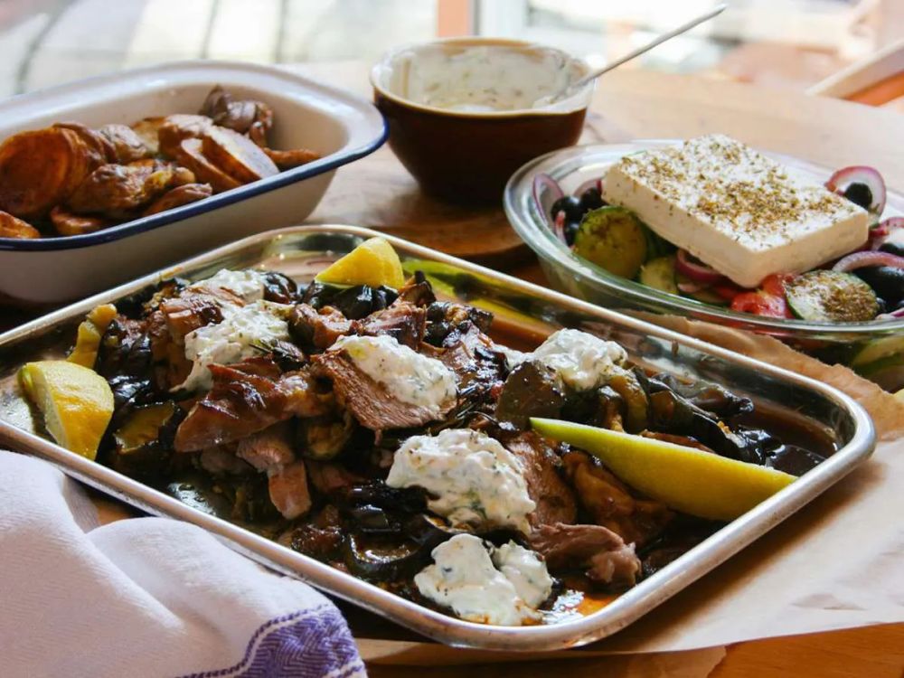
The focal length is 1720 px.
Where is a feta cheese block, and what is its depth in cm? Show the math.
Position in the image: (735, 209)
Endpoints: (607, 173), (865, 241)
Size in pixels = √((865 − 607)² + (241 − 173)²) = 267 px
Physical size ≈ 11.5 cm
Depth = focal length × physical size / size in pixels = 1720 × 11.5 / 267 = 74.1 cm
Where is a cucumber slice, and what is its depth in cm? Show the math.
Position in the image: (831, 297)
Endpoints: (785, 291), (878, 304)
Size in pixels = √((878 − 785)² + (304 − 291)²) = 94 px
Physical size ≈ 3.8 cm
Depth = focal length × physical size / size in pixels = 1720 × 3.8 / 94 = 69.5 cm
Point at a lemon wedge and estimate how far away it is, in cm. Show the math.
Position in the image: (673, 471)
Endpoints: (532, 426), (769, 496)
Size in pixels = √((769 − 532)² + (496 − 426)²) = 247 px
Physical size ≈ 8.2 cm
Depth = focal length × physical size / size in pixels = 1720 × 8.2 / 247 = 57.1 cm
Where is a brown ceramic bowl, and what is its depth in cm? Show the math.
Position in the image: (475, 110)
Endpoints: (387, 119), (589, 98)
Size in pixels = √((589 − 387)² + (119 − 98)²) = 203 px
Physical size ≈ 9.7 cm
Depth = focal length × physical size / size in pixels = 1720 × 9.7 / 203 = 82.2 cm
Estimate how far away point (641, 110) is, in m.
0.928
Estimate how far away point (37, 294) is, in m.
0.687
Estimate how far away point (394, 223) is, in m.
0.801
